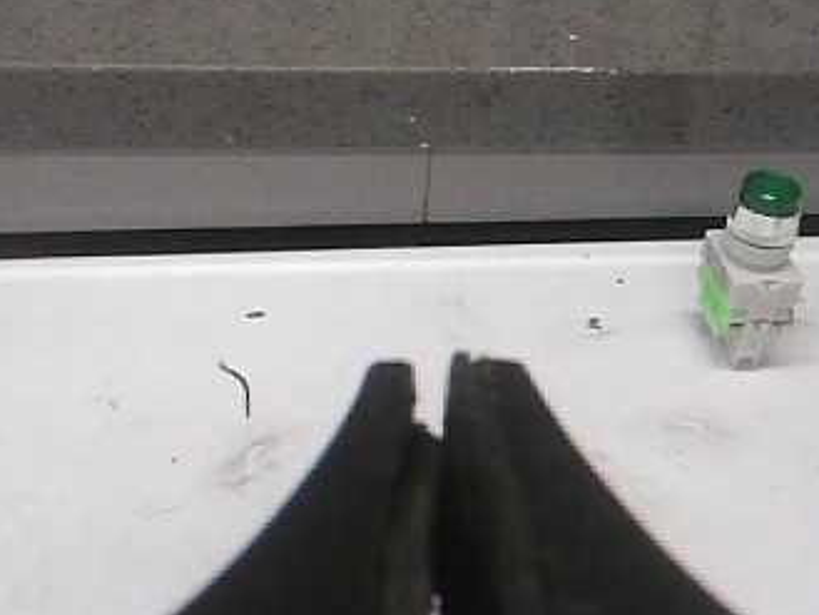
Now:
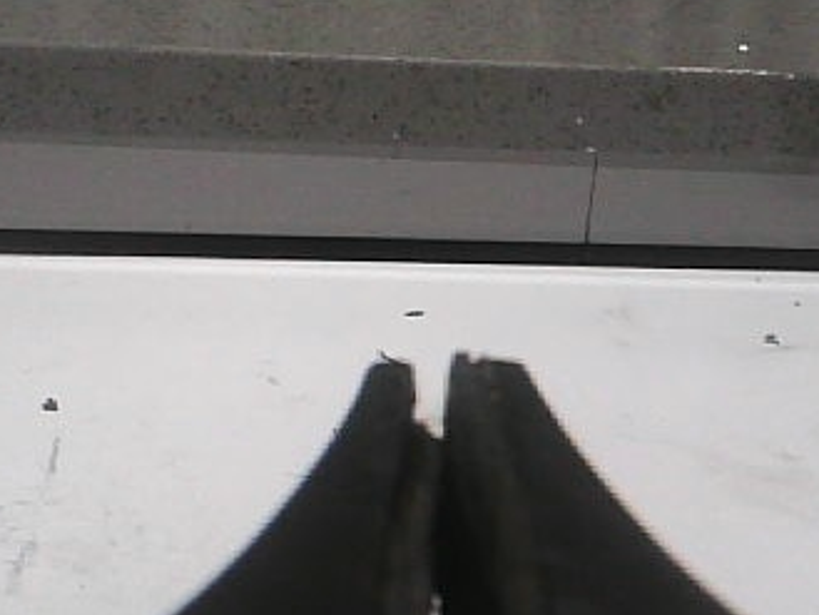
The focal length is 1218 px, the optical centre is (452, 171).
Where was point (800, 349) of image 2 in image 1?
[619, 333]
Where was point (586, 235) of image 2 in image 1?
[422, 215]
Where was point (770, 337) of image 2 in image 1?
[593, 321]
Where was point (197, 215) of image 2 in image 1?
[33, 218]
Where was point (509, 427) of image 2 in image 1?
on the gripper
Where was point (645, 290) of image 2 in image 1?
[480, 274]
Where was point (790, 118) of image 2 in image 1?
[614, 109]
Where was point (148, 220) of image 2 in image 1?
out of view
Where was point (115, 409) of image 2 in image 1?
out of view
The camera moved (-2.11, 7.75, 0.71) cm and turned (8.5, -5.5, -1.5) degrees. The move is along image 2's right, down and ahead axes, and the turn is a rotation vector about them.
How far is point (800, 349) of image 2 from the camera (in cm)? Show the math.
Match in image 1: (619, 333)
Lens distortion: small
Corrected for the turn = (619, 333) rotated by (-8.5, 5.5, 1.5) degrees = (741, 533)
Shift in y = 533 - 349 = 184 px
Pixels from centre = 533 - 171 = 362 px
Depth = (focal length · move down - pixels from centre · move ahead) / shift = (1218 · 7.75 - 362 · 0.71) / 184 = (9439.5 - 257.02) / 184 = 9182.48 / 184 = 49.9 cm
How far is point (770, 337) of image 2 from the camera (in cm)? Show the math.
Match in image 1: (593, 321)
Lens distortion: small
Corrected for the turn = (593, 321) rotated by (-8.5, 5.5, 1.5) degrees = (713, 519)
Shift in y = 519 - 337 = 182 px
Pixels from centre = 519 - 171 = 348 px
Depth = (focal length · move down - pixels from centre · move ahead) / shift = (1218 · 7.75 - 348 · 0.71) / 182 = (9439.5 - 247.08) / 182 = 9192.42 / 182 = 50.5 cm
